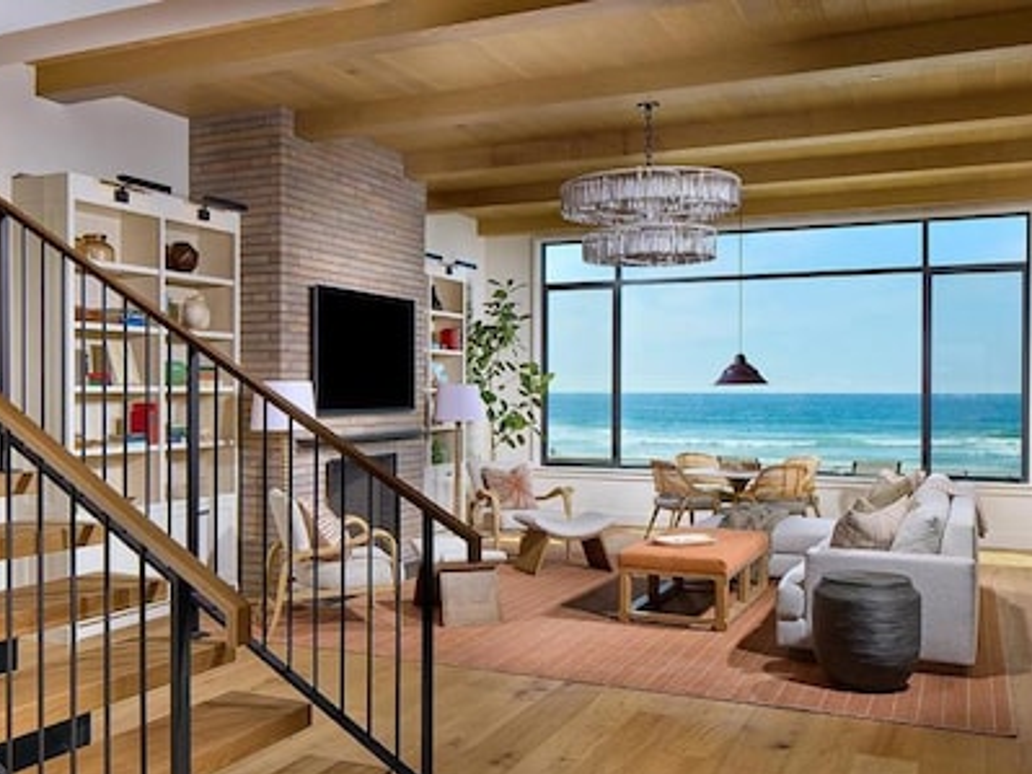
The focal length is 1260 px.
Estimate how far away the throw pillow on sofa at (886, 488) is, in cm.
764.5
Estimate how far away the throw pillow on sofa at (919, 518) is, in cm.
621.1
